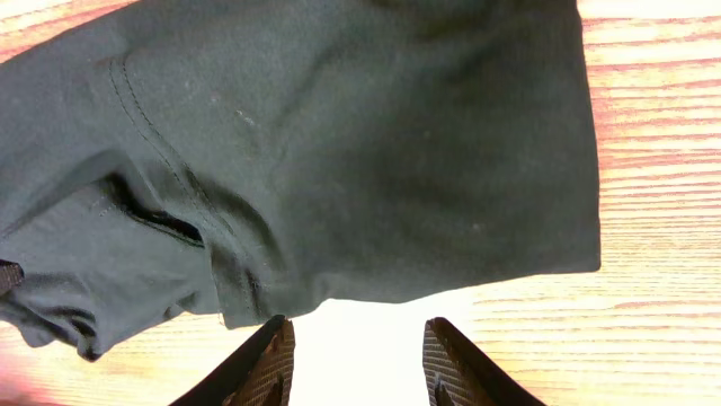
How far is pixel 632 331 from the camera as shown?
223 millimetres

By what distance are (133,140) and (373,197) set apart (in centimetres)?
13.8

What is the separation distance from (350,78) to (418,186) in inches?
2.52

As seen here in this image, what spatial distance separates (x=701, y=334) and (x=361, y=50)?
0.26 m

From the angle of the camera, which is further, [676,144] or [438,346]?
[676,144]

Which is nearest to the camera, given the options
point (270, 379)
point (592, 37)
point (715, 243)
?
point (270, 379)

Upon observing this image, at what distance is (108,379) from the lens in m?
0.36

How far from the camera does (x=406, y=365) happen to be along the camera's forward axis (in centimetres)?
27.6

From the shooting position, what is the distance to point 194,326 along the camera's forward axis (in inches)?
11.57

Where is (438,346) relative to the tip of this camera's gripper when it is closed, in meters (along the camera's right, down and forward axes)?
(0.018, -0.002, -0.013)

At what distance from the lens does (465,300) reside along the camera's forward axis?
233mm

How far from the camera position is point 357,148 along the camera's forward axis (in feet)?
0.62

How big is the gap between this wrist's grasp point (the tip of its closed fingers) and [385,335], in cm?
17.9

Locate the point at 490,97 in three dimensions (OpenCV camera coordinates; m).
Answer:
(0.061, -0.048, 0.167)

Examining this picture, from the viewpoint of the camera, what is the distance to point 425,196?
192 mm

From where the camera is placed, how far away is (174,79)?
0.18 m

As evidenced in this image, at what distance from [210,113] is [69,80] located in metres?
0.08

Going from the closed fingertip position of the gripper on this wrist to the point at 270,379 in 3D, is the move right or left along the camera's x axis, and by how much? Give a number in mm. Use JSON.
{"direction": "left", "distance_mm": 18}

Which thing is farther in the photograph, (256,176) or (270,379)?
(256,176)

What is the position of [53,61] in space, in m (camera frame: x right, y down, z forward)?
(-0.161, -0.074, 0.192)

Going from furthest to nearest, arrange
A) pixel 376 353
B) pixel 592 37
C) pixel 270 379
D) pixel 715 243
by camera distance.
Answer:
pixel 376 353, pixel 715 243, pixel 592 37, pixel 270 379

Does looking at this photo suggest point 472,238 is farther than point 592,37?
Yes

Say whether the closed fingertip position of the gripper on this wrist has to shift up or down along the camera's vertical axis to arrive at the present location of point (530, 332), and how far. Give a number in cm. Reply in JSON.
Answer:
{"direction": "down", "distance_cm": 5.0}

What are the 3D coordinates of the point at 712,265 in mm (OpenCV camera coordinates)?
(189, 34, 193)

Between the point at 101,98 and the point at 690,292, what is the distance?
342 millimetres

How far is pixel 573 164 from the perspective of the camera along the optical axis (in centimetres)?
17.3

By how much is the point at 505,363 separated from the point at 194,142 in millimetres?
249
